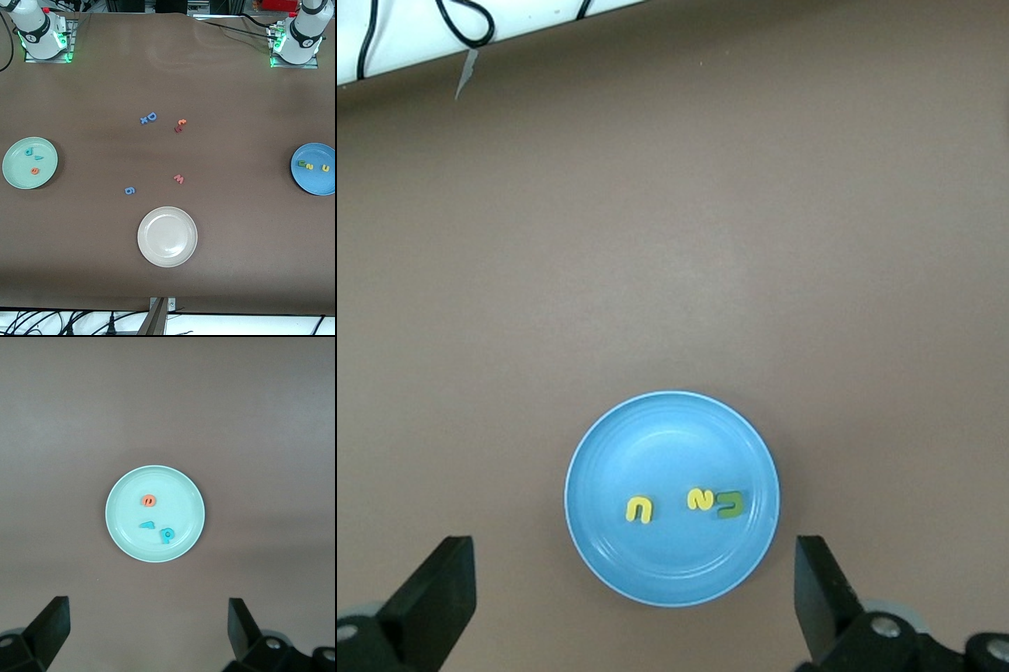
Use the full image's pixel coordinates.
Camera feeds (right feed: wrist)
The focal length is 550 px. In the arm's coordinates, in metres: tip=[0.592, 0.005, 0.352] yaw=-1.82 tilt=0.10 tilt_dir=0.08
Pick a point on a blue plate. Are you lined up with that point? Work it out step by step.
Blue plate: pixel (668, 439)
Where the gripper would land: (673, 411)
Offset right in the picture ≈ -0.005 m
Offset up in the picture ≈ -0.027 m
Picture right, in the arm's axes = (cos(yaw), sin(yaw)) = (cos(-1.82), sin(-1.82)) = (-0.247, -0.969)
Picture up, in the arm's axes = (-sin(yaw), cos(yaw)) = (0.969, -0.247)
Move = offset right * picture right + offset up * picture up = -0.005 * (-0.247, -0.969) + (-0.027) * (0.969, -0.247) = (-0.025, 0.012) m
Target = tip + move = (0.592, 0.005) + (-0.025, 0.012) = (0.567, 0.017) m
Length of the move = sqrt((-0.025)^2 + 0.012^2) = 0.028 m
Lined up (within 0.02 m)? 0.028 >= 0.02, so no
